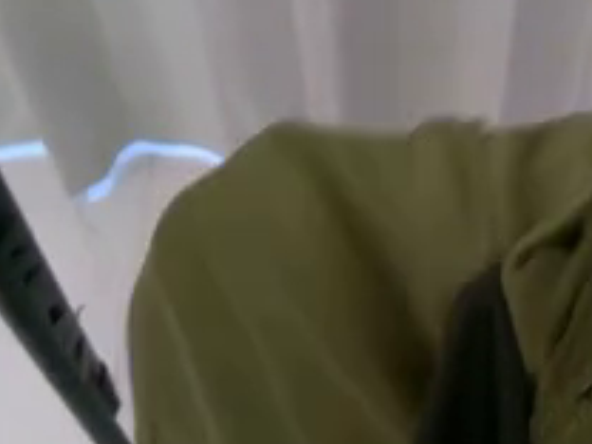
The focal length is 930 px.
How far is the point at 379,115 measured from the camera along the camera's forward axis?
1.385 m

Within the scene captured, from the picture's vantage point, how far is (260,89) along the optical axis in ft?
4.595

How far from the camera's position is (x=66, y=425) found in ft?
4.160

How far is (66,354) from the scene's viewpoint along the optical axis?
0.673 meters

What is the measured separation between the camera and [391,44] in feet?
4.282

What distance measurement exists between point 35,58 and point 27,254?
0.778m

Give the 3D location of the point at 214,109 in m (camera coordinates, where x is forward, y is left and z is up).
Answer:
(1.443, 0.111, 0.165)

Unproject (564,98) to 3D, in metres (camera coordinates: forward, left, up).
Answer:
(1.371, -0.411, 0.188)

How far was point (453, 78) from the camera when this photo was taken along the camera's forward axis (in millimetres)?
1356

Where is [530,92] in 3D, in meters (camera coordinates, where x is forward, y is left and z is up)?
(1.355, -0.354, 0.192)

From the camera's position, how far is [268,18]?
4.260 ft

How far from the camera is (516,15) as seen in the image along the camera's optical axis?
1235 millimetres

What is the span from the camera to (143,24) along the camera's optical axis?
133.8 cm
